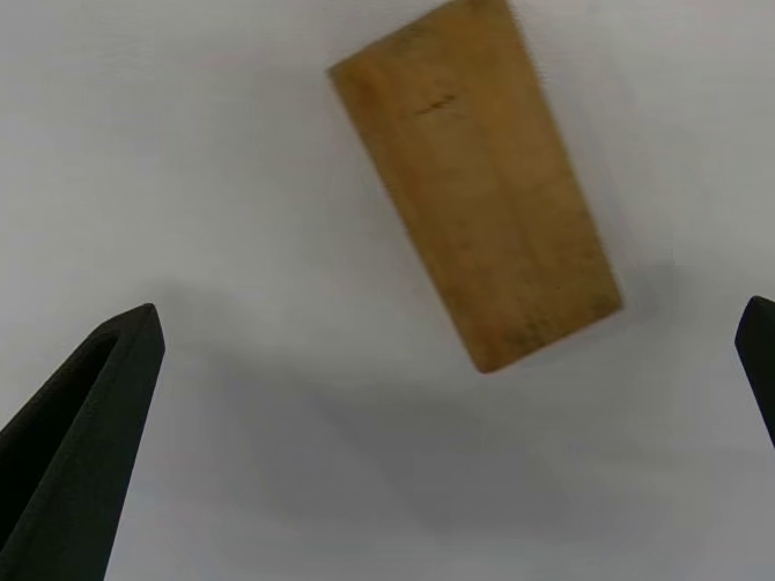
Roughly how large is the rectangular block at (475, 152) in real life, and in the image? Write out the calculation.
Real span ≈ 6.6 cm
Edge pixels: (411, 23), (565, 334)
Span in the image = √((565 - 411)² + (334 - 23)²) = 347 px
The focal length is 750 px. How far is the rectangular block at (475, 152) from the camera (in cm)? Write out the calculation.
Depth = focal length · real span / span in the image = 750 · 6.6 / 347 = 14.3 cm
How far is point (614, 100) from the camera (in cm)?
15.7
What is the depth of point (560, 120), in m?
0.158
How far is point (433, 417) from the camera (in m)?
0.183
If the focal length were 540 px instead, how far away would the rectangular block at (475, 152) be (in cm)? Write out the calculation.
Depth = focal length · real span / span in the image = 540 · 6.6 / 347 = 10.3 cm
